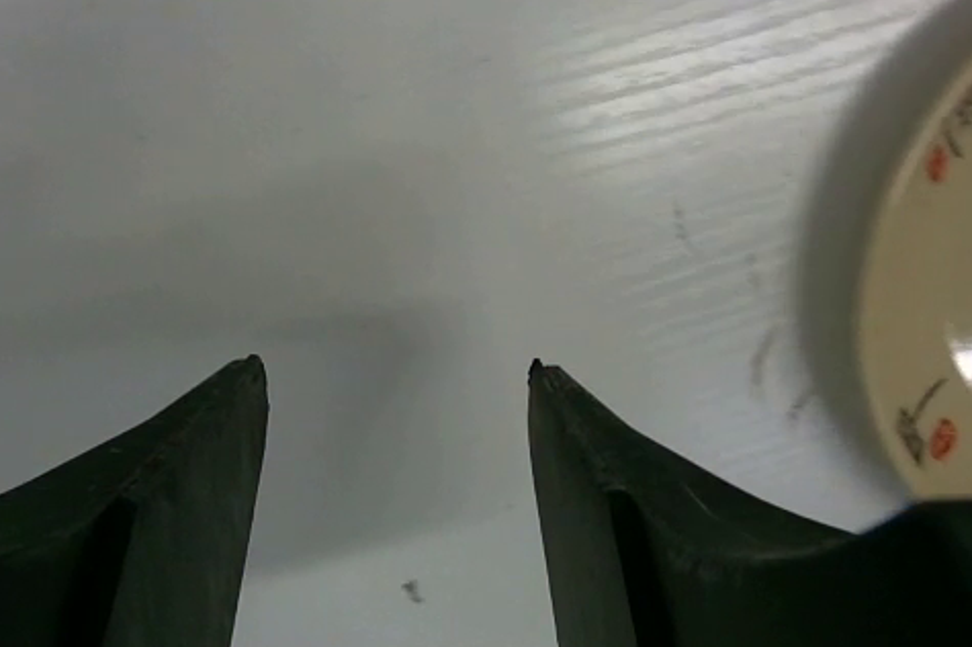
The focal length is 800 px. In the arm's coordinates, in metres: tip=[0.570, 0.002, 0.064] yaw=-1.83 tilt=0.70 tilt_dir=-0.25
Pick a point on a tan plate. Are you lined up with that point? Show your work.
Tan plate: at (968, 306)
Spot straight below the gripper: (405, 329)
Error right in the image ≈ 0.133 m
Error up in the image ≈ 0.004 m
Image right, in the arm's axes = (cos(yaw), sin(yaw)) = (cos(-1.83), sin(-1.83)) = (-0.256, -0.967)
Image up, in the arm's axes = (-sin(yaw), cos(yaw)) = (0.967, -0.256)
Move = error right * image right + error up * image up = 0.133 * (-0.256, -0.967) + 0.004 * (0.967, -0.256) = (-0.030, -0.130) m
Goal = tip + move = (0.570, 0.002) + (-0.030, -0.130) = (0.540, -0.128) m
Length of the move = sqrt((-0.030)^2 + (-0.130)^2) = 0.133 m
Lined up (within 0.02 m)? 0.133 >= 0.02, so no
